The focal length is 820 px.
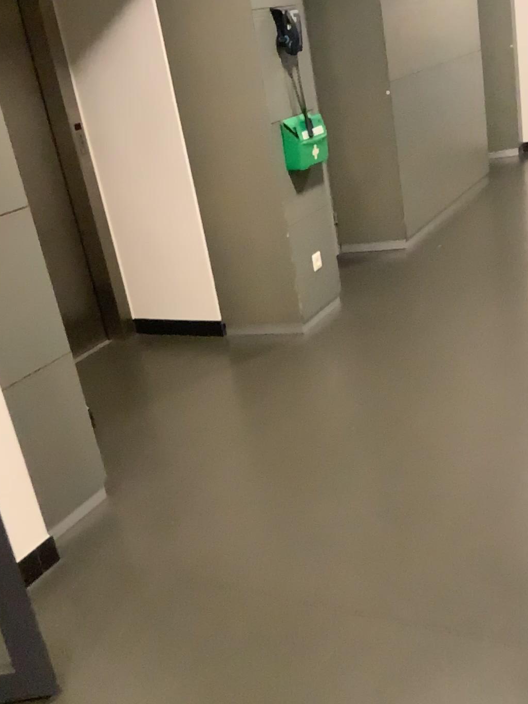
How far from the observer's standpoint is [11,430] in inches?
104

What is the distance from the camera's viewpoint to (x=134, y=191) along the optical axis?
4.49 meters

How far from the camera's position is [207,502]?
289 cm

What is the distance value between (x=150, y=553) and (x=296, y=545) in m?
0.48

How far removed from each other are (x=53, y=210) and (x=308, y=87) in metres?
1.53

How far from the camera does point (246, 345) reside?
437cm

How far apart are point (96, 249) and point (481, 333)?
7.18 feet

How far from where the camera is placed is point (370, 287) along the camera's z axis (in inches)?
194

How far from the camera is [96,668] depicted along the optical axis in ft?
7.12

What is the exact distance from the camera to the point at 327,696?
1931 millimetres

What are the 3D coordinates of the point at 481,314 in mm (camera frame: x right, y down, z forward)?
(1114, -192, 4191)

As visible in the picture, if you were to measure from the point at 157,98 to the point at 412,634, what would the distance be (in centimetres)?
302

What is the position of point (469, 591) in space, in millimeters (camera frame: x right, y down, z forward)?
(550, 641, 2182)

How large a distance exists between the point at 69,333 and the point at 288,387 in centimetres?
155

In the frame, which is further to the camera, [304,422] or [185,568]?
[304,422]

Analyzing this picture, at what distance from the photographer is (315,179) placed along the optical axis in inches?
175

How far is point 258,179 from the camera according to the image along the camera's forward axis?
4145mm

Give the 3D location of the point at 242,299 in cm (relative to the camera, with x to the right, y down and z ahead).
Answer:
(-11, -28, 444)

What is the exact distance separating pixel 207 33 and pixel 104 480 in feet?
7.15

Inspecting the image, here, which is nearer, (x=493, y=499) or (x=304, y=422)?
(x=493, y=499)
